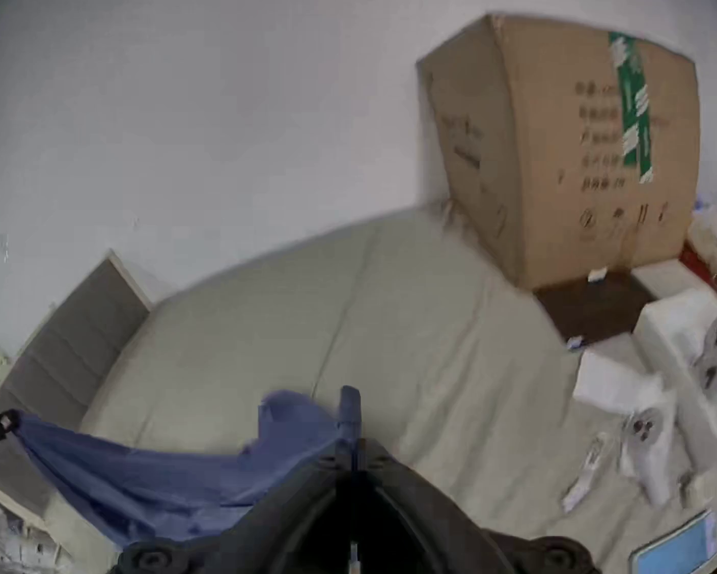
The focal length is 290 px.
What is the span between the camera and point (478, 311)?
0.532 meters

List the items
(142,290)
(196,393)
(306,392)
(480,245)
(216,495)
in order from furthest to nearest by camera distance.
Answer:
(142,290)
(480,245)
(196,393)
(306,392)
(216,495)

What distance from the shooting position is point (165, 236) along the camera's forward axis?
1.092m

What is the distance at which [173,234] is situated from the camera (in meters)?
1.092

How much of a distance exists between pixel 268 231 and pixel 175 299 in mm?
565

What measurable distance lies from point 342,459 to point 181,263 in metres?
1.366

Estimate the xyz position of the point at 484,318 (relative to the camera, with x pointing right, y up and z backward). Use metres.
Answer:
(0.238, -0.054, -0.513)

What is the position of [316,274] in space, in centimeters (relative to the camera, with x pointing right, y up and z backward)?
(-12.4, 3.7, -85.3)

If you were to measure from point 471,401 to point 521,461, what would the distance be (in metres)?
0.120

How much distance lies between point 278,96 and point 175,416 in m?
0.998

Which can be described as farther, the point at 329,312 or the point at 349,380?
the point at 329,312

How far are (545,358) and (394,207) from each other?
2.601 feet

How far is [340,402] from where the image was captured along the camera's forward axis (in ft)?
1.489

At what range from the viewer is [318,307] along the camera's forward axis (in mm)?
711

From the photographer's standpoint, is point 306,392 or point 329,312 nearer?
point 306,392

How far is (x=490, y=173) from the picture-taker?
541mm

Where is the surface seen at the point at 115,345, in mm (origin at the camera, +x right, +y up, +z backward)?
(-1091, -223, -978)

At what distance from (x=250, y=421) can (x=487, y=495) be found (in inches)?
16.81

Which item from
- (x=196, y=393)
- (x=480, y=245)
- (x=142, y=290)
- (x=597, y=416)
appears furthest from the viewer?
(x=142, y=290)

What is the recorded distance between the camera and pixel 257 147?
0.919 m

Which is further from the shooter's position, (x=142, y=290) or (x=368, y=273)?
(x=142, y=290)

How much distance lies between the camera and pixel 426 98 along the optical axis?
0.829m

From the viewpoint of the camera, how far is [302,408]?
45.2 cm
